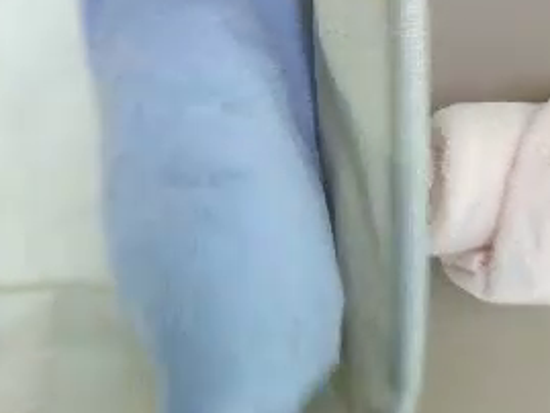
From the lens, the point at (227, 58) is about 229 mm away.
The additional distance from the camera to the point at (522, 95), beyond the point at (305, 211), is 105 mm.
The distance of the point at (238, 207) from the point at (522, 95) is about 178 mm.
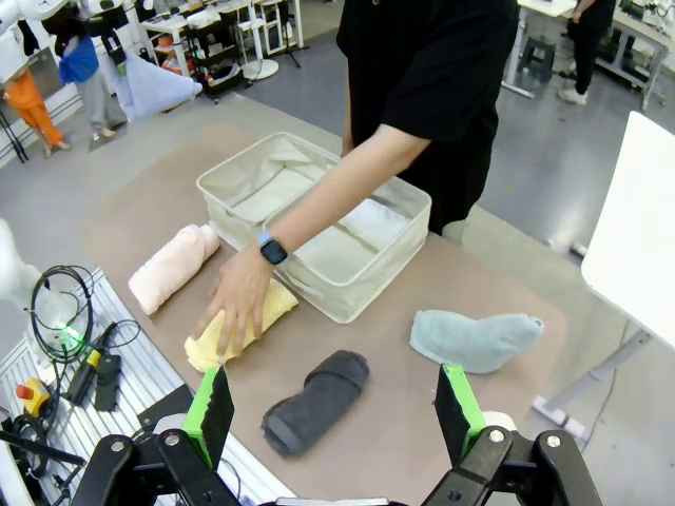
From the lens, the point at (160, 324) is about 746 mm away.
The additional distance from the camera to the point at (598, 20), beyond the point at (230, 178), is 1160 mm.
The distance of the point at (625, 172) from the point at (540, 171) is about 1426 mm.
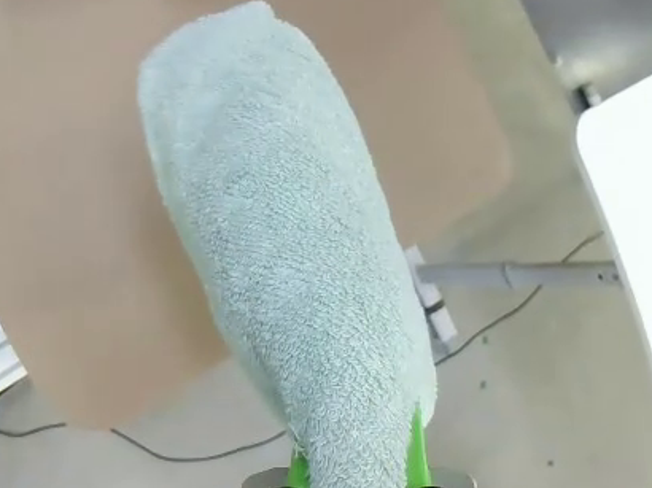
From the lens, the point at (291, 174) is about 146 mm away.
The additional distance from the camera to the point at (43, 407), beyond the point at (296, 375), is 1137 mm.
The distance of the point at (43, 407) from the point at (407, 239) is about 1083 mm.
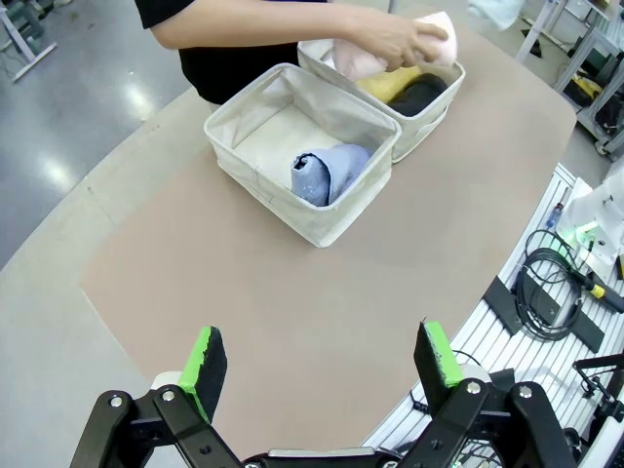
From the lens, the point at (84, 17) is about 2270 mm away.
The additional distance from the camera to the point at (75, 422), beyond the point at (469, 347), is 497 mm.
The distance of the point at (75, 422) from the point at (130, 144) is about 1457 mm.
